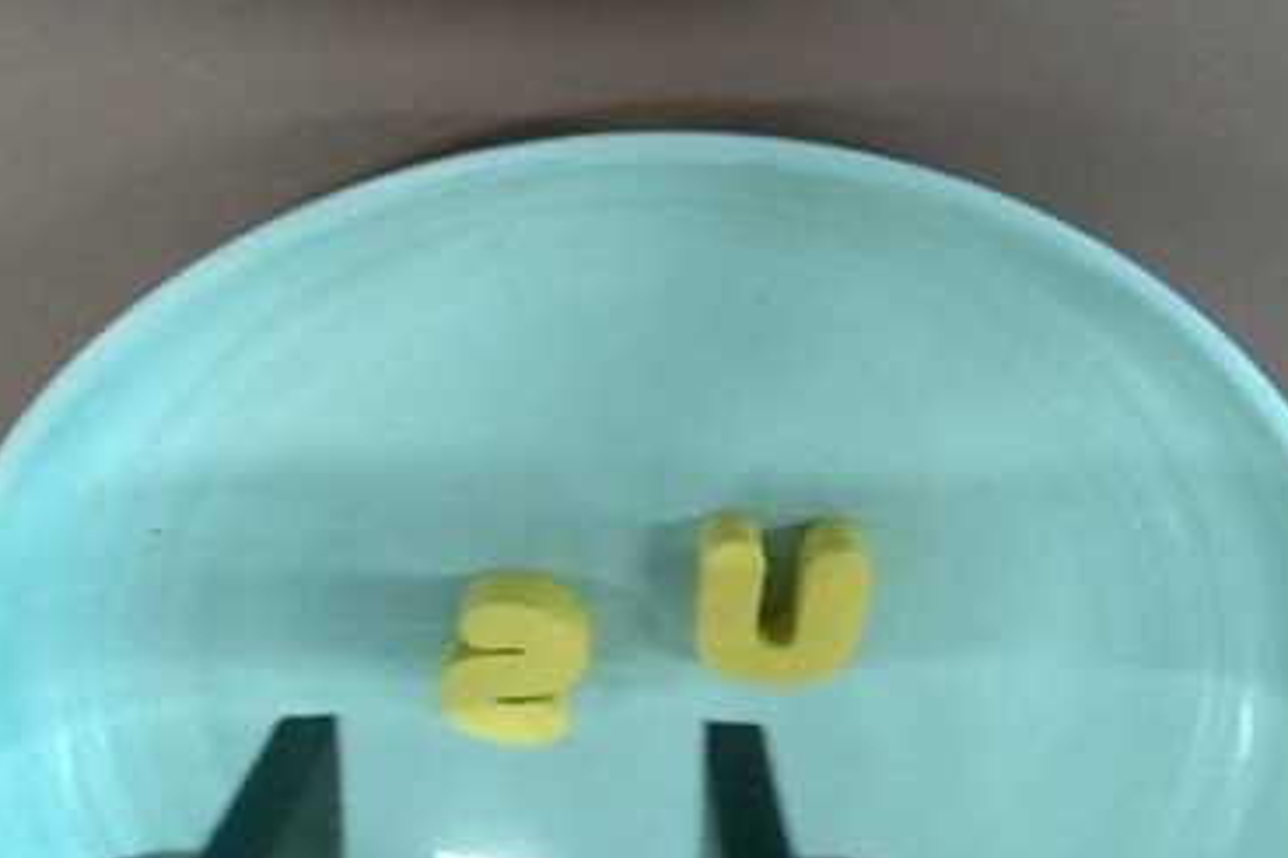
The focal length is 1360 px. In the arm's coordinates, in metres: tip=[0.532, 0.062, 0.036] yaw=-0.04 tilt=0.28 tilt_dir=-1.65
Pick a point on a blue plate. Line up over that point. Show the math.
Blue plate: pixel (544, 355)
Going straight down, the gripper lands at: (541, 653)
Error right in the picture: about 0.001 m
Error up in the picture: about 0.043 m
Picture right, in the arm's axes = (cos(yaw), sin(yaw)) = (cos(-0.04), sin(-0.04)) = (0.999, -0.040)
Picture up, in the arm's axes = (-sin(yaw), cos(yaw)) = (0.040, 0.999)
Move = error right * picture right + error up * picture up = 0.001 * (0.999, -0.040) + 0.043 * (0.040, 0.999) = (0.003, 0.043) m
Goal = tip + move = (0.532, 0.062) + (0.003, 0.043) = (0.535, 0.105) m
Length of the move = sqrt(0.003^2 + 0.043^2) = 0.043 m
Lined up before the move (within 0.02 m)? 0.043 >= 0.02, so no
